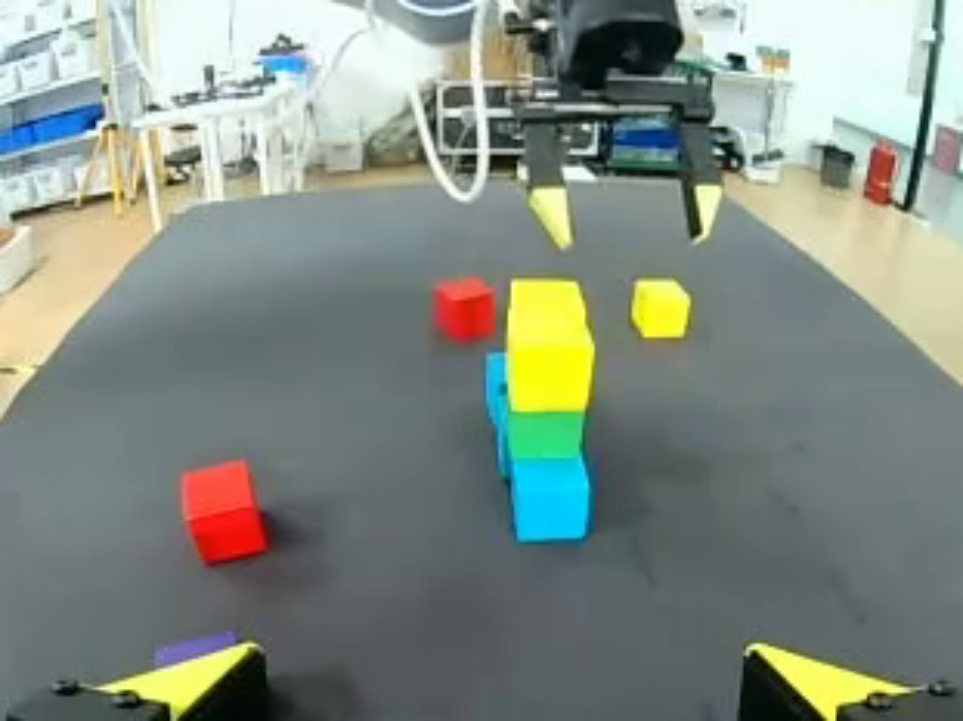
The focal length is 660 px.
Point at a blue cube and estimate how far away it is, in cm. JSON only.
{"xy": [552, 487], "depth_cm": 27.0}
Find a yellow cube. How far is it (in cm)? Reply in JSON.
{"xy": [552, 354], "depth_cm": 24.4}
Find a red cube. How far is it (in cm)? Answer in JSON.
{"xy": [221, 512], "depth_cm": 24.6}
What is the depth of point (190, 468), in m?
0.311
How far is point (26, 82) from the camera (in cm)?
299.3
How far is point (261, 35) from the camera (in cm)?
337.8
